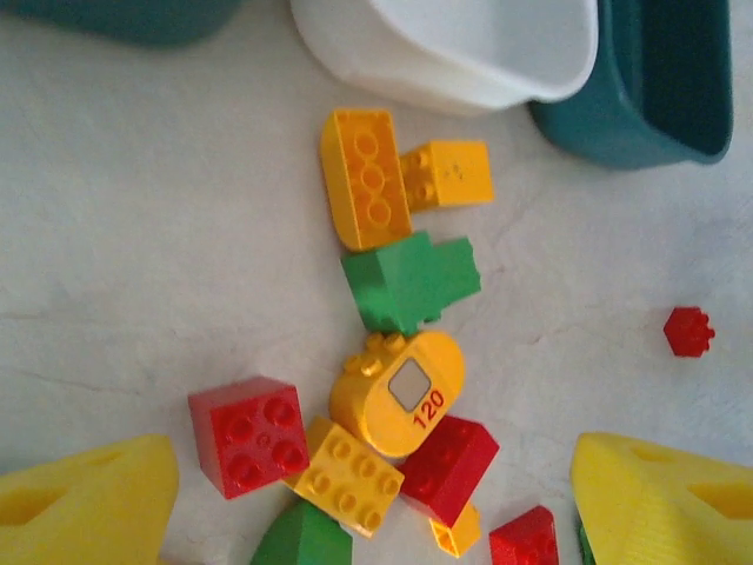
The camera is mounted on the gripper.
**Question:** What 3D move in camera directions (left/right, up/down, forward/back) takes the green brick at (x=412, y=280) to the position of the orange long brick at (x=367, y=177)? Measure in centimeters. Use signs: + is left and down and forward.
**Answer:** [2.0, -4.8, 0.5]

**Question:** Which lies at a smaller distance from the gripper's fingertips, the red block at (x=250, y=433) or the studded yellow brick at (x=347, y=477)?
**Answer:** red block

